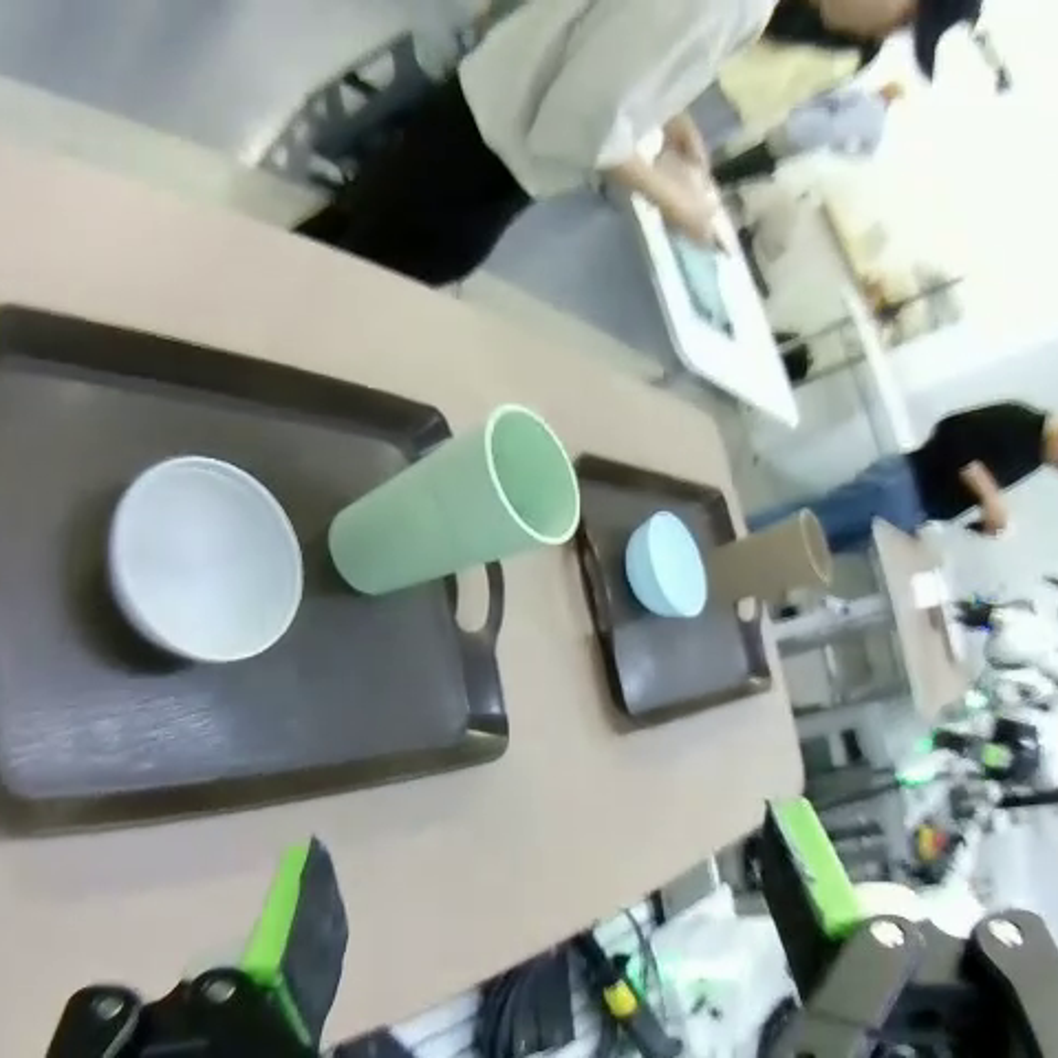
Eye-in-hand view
Q: Is the pale green tumbler's width under 5.9 inches? True or false?
A: True.
Q: Check the length of the pale green tumbler. Roughly is fine. Don't use digits.
A: Seven inches.
Q: What's the camera's distance to the pale green tumbler? Roughly is fine. Don't use digits.
A: Eighteen inches.
Q: Estimate how far from the lens the white bowl at (203, 545) is. Roughly is fine. Don't use digits.
A: Eighteen inches.
